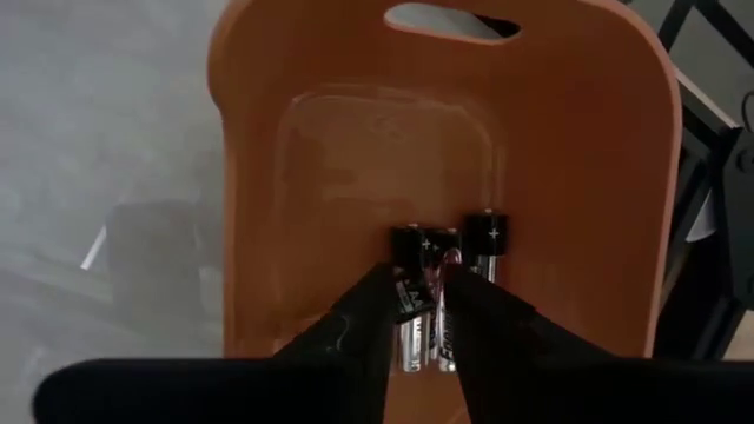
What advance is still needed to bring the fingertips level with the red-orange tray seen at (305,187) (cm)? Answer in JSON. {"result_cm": 1.8}
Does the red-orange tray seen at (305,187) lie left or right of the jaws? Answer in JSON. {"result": "left"}
